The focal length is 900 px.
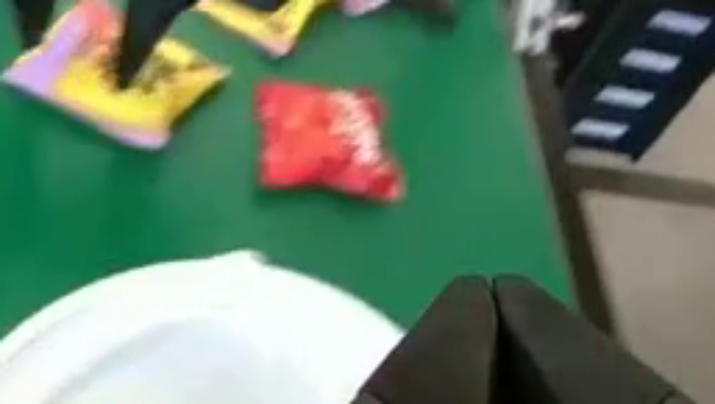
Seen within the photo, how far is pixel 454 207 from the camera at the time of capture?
1.513 feet

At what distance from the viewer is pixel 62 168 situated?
408mm

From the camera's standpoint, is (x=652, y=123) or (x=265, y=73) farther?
(x=652, y=123)

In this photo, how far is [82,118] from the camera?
426 millimetres

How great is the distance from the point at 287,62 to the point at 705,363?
1271 millimetres

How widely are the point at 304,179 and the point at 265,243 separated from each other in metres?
0.04

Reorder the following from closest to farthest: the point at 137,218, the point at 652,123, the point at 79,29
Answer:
the point at 137,218 → the point at 79,29 → the point at 652,123

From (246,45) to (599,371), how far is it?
42.6cm

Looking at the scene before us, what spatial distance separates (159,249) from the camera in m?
0.40

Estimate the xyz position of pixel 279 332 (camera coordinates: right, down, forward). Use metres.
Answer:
(-0.023, 0.040, 0.281)

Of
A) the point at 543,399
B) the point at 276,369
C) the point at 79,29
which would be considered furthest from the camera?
the point at 79,29

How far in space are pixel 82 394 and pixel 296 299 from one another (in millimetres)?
70

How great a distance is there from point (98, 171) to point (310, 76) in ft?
0.42

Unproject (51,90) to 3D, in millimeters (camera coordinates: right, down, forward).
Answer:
(-141, -52, 425)

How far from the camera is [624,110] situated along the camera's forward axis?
74.5 centimetres

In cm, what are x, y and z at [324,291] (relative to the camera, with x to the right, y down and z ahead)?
(-1.0, 2.6, 27.3)

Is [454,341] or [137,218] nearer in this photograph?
[454,341]

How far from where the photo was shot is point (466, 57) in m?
0.53

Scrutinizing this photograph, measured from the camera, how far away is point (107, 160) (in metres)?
0.42

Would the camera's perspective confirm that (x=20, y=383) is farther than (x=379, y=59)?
No

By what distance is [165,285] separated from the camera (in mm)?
263

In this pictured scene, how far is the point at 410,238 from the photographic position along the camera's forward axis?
0.44 m

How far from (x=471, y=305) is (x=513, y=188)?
0.39 meters
